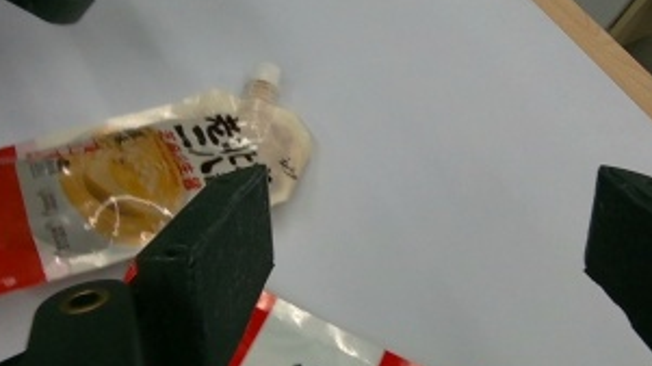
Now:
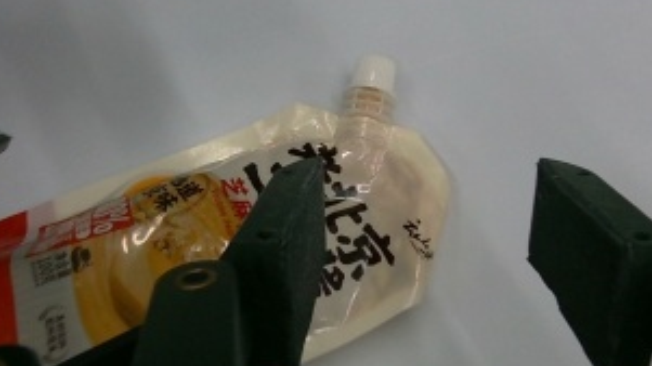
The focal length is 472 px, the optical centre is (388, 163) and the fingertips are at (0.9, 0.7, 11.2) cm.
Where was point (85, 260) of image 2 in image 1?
[66, 166]
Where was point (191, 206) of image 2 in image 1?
[138, 143]
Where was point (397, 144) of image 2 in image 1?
[279, 117]
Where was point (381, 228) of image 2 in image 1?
[265, 164]
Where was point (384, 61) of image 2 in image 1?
[273, 67]
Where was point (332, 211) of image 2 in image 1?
[233, 154]
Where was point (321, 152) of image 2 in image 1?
[227, 120]
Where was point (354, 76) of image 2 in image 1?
[252, 73]
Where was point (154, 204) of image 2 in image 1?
[112, 140]
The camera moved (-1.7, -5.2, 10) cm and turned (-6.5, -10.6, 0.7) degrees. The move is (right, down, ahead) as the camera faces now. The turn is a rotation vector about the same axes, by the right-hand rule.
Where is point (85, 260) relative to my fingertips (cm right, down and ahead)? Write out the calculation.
In image 1: (66, 166)
Lens distortion: small
With the camera's turn undone = (66, 166) rotated by (6.5, 10.6, -0.7) degrees = (179, 118)
Parallax in y = 118 − 260 = -142 px
Pixels from centre = 118 − 163 = -45 px
Depth = (focal length × move down − pixels from centre × move ahead) ÷ parallax = (472 × (-5.2) − (-45) × 10) ÷ (-142) = (-2454.4 − (-450)) ÷ (-142) = -2004.4 ÷ (-142) = 14.1 cm
Right of the camera = (x − centre x) × depth ÷ focal length = (85 − 388) × 14.1 ÷ 472 = -9.1 cm
Down from the camera = (y − centre y) × depth ÷ focal length = (260 − 163) × 14.1 ÷ 472 = 2.9 cm
From the fingertips = (right, down, depth) − fingertips = (-9.1, 2.9, 14.1) − (0.9, 0.7, 11.2) = (-10.0, 2.2, 2.9) cm
Between the fingers? no
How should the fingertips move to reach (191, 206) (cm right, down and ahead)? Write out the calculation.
In image 1: (138, 143)
Lens distortion: small
With the camera's turn undone = (138, 143) rotated by (6.5, 10.6, -0.7) degrees = (239, 95)
Parallax in y = 95 − 206 = -111 px
Pixels from centre = 95 − 163 = -68 px
Depth = (focal length × move down − pixels from centre × move ahead) ÷ parallax = (472 × (-5.2) − (-68) × 10) ÷ (-111) = (-2454.4 − (-680)) ÷ (-111) = -1774.4 ÷ (-111) = 16.0 cm
Right of the camera = (x − centre x) × depth ÷ focal length = (191 − 388) × 16.0 ÷ 472 = -6.7 cm
Down from the camera = (y − centre y) × depth ÷ focal length = (206 − 163) × 16.0 ÷ 472 = 1.5 cm
From the fingertips = (right, down, depth) − fingertips = (-6.7, 1.5, 16.0) − (0.9, 0.7, 11.2) = (-7.6, 0.8, 4.8) cm
Between the fingers? no
